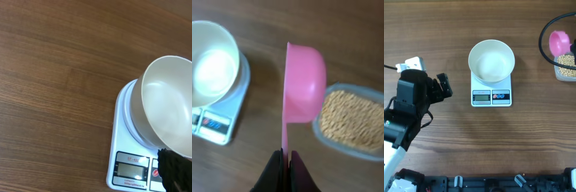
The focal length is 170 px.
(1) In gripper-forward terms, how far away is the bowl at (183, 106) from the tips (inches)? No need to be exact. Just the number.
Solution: 9
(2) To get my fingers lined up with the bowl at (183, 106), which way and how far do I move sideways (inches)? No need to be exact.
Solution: right 8
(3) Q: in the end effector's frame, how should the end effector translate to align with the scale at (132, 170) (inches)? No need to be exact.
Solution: right 3 / down 7
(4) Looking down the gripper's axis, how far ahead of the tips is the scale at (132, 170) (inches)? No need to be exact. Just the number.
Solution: 5
